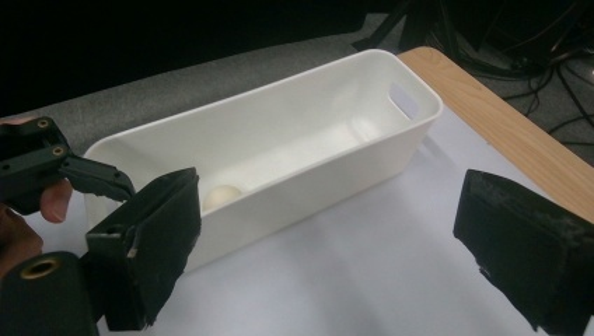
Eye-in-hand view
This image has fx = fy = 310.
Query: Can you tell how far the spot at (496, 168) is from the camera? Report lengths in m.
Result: 0.329 metres
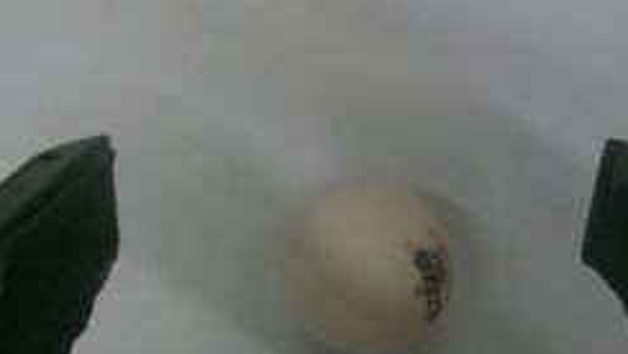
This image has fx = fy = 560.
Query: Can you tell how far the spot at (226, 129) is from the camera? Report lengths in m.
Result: 0.165 metres
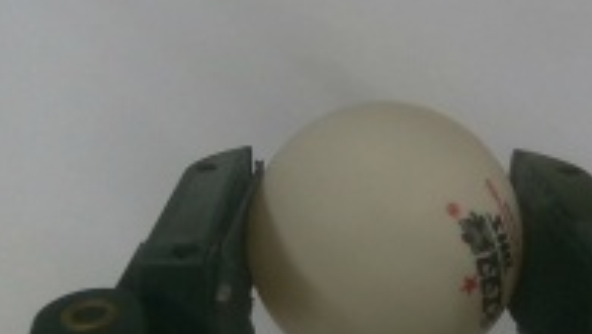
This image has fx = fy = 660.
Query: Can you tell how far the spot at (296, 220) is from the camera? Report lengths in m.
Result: 0.085 metres
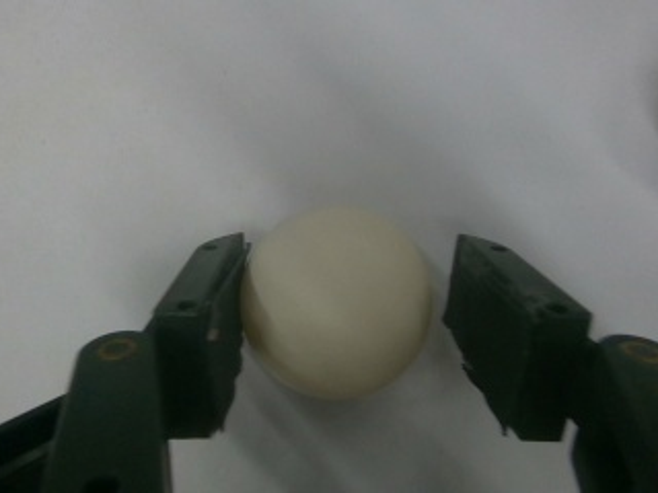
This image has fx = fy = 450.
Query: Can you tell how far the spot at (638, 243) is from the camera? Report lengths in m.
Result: 0.131 metres
